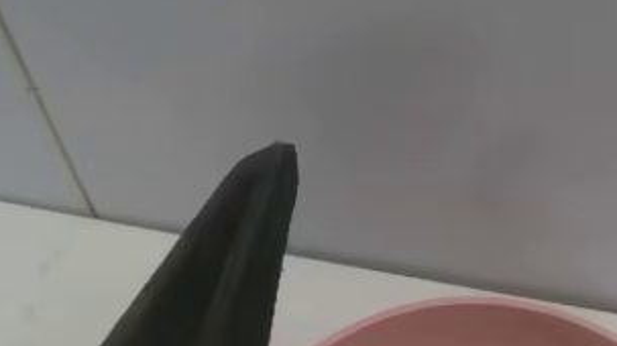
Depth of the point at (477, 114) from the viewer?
9.2 inches
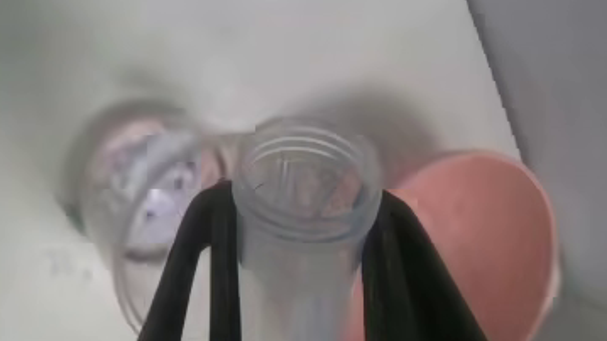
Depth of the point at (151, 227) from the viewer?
10.3 inches
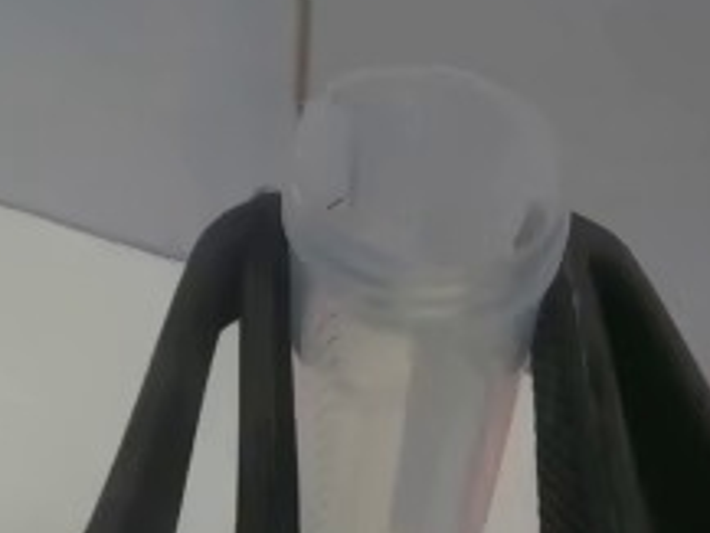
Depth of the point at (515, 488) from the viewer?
15.3 inches
